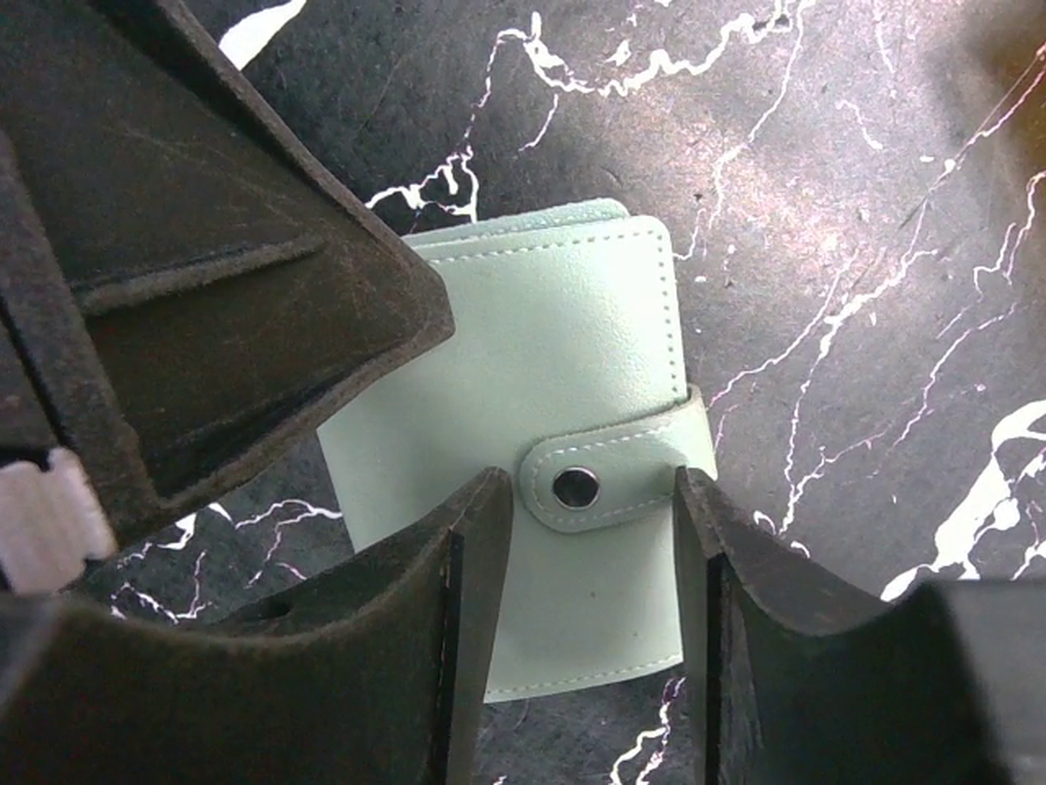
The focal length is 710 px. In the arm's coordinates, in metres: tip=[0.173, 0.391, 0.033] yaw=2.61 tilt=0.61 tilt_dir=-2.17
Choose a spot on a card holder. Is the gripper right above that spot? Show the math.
Card holder: pixel (554, 399)
Spot straight below the gripper: (588, 478)
Error right in the image ~ -0.006 m
Error up in the image ~ 0.016 m
Image right, in the arm's axes = (cos(yaw), sin(yaw)) = (cos(2.61), sin(2.61)) = (-0.862, 0.507)
Image up, in the arm's axes = (-sin(yaw), cos(yaw)) = (-0.507, -0.862)
Move = error right * image right + error up * image up = -0.006 * (-0.862, 0.507) + 0.016 * (-0.507, -0.862) = (-0.003, -0.017) m
New position = tip + move = (0.173, 0.391) + (-0.003, -0.017) = (0.170, 0.374) m
Length of the move = sqrt((-0.003)**2 + (-0.017)**2) = 0.017 m
Lined up (within 0.02 m)? 0.017 < 0.02, so yes
